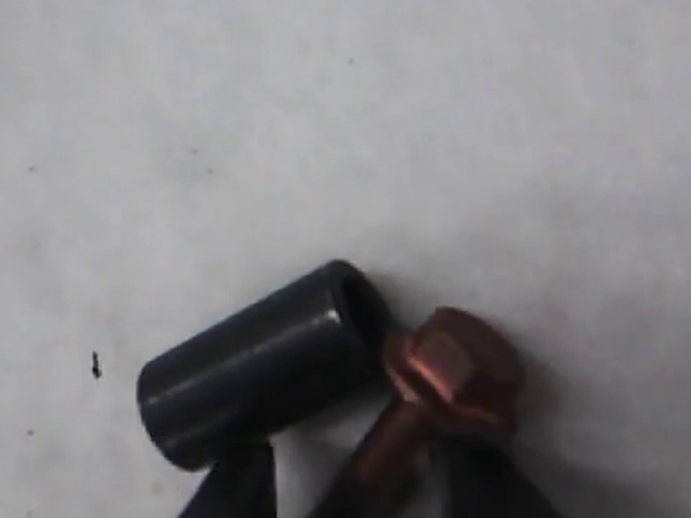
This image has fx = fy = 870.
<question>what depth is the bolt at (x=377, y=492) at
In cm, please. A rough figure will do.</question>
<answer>Approximately 11 centimetres.</answer>
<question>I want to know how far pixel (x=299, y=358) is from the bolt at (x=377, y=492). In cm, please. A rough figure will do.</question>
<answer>It comes to 2 centimetres.</answer>
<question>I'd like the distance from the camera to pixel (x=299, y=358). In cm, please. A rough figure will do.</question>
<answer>Maybe 11 centimetres.</answer>
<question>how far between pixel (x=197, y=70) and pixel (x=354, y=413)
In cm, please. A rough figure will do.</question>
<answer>It's about 5 centimetres.</answer>
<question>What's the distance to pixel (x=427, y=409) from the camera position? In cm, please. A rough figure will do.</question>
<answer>Roughly 10 centimetres.</answer>
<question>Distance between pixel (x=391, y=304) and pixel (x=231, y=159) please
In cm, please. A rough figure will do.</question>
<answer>My estimate is 3 centimetres.</answer>
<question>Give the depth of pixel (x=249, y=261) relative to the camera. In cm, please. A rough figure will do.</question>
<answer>Its depth is about 12 centimetres.</answer>
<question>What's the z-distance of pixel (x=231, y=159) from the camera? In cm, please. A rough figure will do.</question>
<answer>It's 12 centimetres away.</answer>
